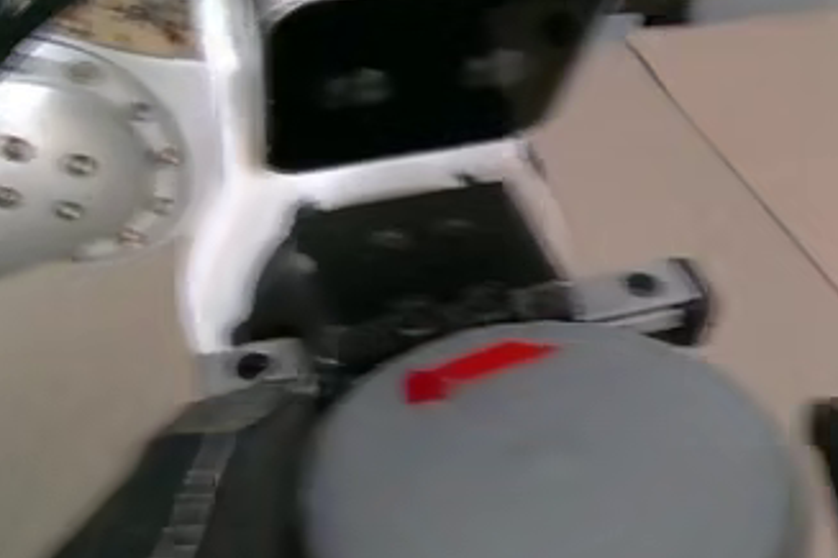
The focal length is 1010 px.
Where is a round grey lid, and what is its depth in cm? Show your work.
Pixel: (544, 528)
Endpoints: (306, 529), (798, 529)
Size in the image = 798 - 306 = 492 px
Physical size ≈ 4.4 cm
Depth = focal length × physical size / size in the image = 1010 × 4.4 / 492 = 9.0 cm
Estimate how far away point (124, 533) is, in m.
0.07
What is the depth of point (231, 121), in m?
0.14
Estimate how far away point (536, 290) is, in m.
0.14
